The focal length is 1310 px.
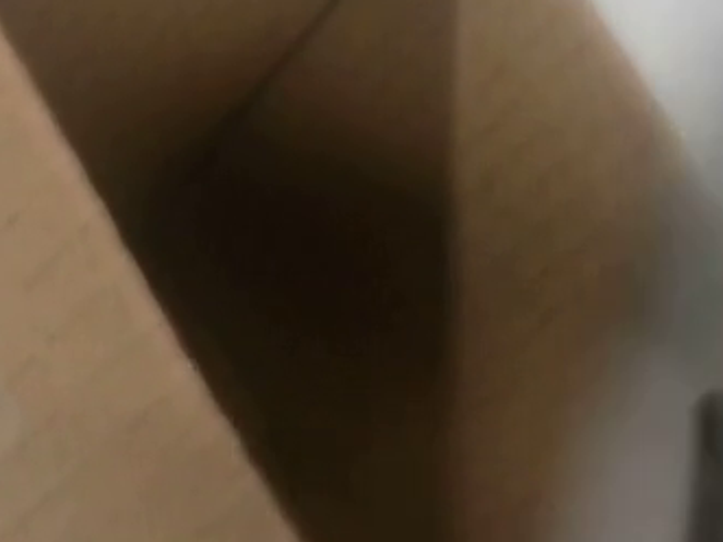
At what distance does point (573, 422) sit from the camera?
238 mm

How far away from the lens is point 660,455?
0.228 meters

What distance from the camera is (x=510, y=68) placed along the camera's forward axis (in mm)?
232

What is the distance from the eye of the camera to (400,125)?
250 millimetres

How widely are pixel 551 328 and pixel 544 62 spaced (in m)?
0.048

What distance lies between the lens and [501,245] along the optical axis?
0.789 feet

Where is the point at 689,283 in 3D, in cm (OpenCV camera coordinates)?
(5.5, 0.2, 21.9)

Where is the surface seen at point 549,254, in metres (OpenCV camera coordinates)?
(0.034, -0.003, 0.234)

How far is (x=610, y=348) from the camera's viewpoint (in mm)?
231

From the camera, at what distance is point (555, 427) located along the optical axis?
241 millimetres

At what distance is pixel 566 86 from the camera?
0.226 metres

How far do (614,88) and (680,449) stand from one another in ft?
0.207

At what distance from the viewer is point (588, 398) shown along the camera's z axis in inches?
9.26

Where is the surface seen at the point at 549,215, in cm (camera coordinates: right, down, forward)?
(3.4, -1.0, 23.3)
